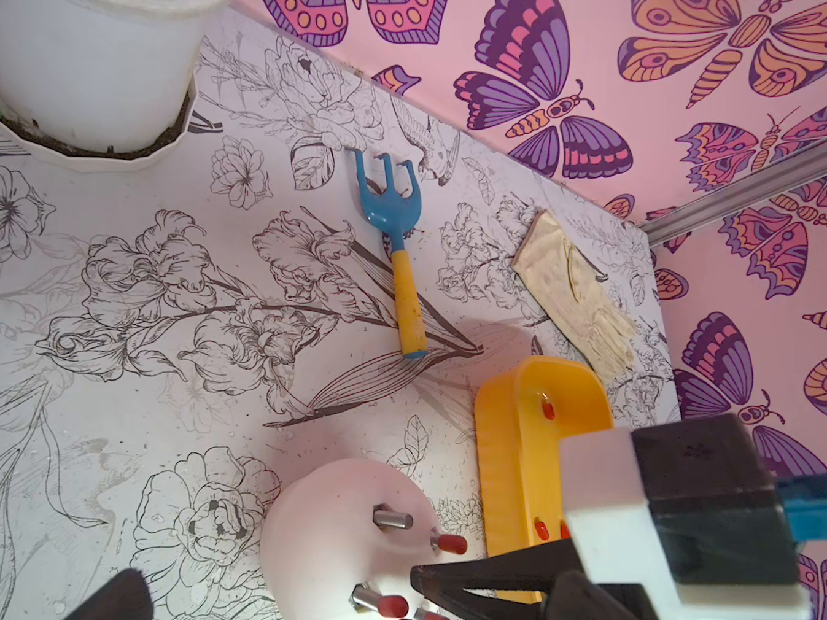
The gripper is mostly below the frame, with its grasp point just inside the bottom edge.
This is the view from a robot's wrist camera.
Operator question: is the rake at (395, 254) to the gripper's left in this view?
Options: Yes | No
No

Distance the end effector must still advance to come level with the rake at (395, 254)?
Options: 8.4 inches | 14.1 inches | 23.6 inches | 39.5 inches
14.1 inches

